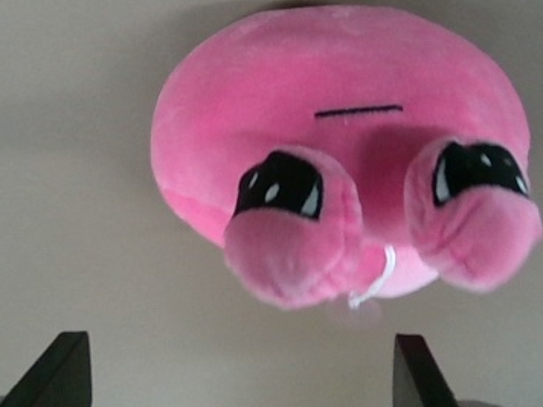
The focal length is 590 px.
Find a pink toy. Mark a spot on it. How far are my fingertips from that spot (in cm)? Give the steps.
Where the fingertips would meet: pixel (240, 374), depth ≈ 16.4 cm
Pink toy: pixel (339, 144), depth ≈ 23.7 cm
Ahead = object depth - fingertip depth = 23.7 - 16.4 = 7.3 cm
Right of the fingertips ≈ 3.5 cm
Down from the fingertips ≈ -6.5 cm
Total distance = √(ahead² + right² + down²) = √(7.3² + 3.5² + (-6.5)²) = 10.4 cm
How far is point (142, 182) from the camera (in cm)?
39.4
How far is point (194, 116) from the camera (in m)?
0.27
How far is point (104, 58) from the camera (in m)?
0.35
